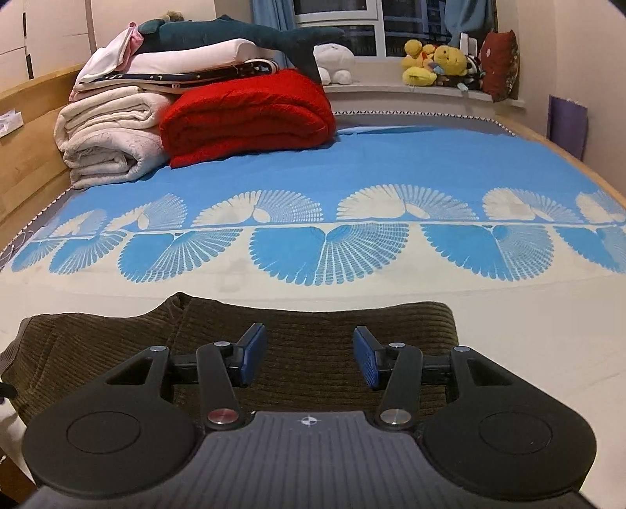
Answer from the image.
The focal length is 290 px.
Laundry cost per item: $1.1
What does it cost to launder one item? $1.1
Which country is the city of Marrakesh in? Marrakesh is in Morocco.
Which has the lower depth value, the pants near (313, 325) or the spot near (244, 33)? The pants are nearer the lens.
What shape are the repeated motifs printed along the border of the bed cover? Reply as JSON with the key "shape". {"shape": "fan"}
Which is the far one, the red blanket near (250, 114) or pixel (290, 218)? Probably the red blanket near (250, 114).
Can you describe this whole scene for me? A bed with a blue and white patterned cover fills most of the view, with folded bedding piled at the far left and soft toys by the window. A brown ribbed garment lies across the near side of the bed, just beyond a dark gripper with two blue-tipped fingers.
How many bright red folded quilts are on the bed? Just one
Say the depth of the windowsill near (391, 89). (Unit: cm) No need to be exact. That's 115 centimeters.
